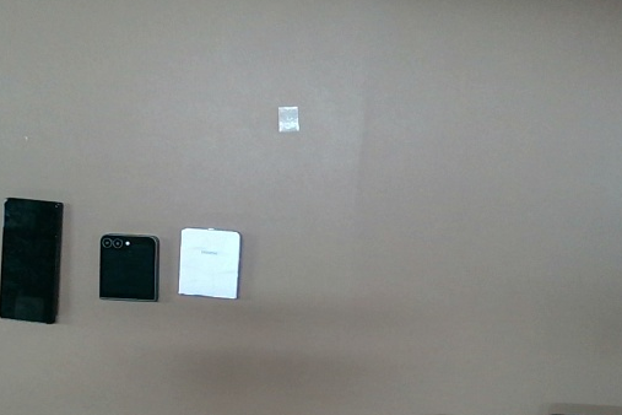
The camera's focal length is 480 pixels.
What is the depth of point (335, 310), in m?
0.610
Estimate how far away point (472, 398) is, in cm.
62.2
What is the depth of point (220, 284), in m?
0.602
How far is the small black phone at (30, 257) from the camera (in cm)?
62.2
